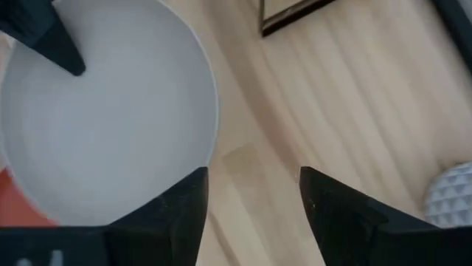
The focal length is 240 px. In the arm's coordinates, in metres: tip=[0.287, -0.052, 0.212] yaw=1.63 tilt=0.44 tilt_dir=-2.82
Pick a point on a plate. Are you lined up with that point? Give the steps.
Plate: pixel (110, 126)
Going straight down, the gripper lands at: (261, 158)
Offset right in the image ≈ -0.127 m
Offset up in the image ≈ 0.031 m
Image right, in the arm's axes = (cos(yaw), sin(yaw)) = (cos(1.63), sin(1.63)) = (-0.059, 0.998)
Image up, in the arm's axes = (-sin(yaw), cos(yaw)) = (-0.998, -0.059)
Move = offset right × image right + offset up × image up = -0.127 × (-0.059, 0.998) + 0.031 × (-0.998, -0.059) = (-0.023, -0.129) m
Target = tip + move = (0.287, -0.052) + (-0.023, -0.129) = (0.264, -0.181) m
Length of the move = √((-0.023)² + (-0.129)²) = 0.131 m
Lined up (within 0.02 m)? 0.131 ≥ 0.02, so no
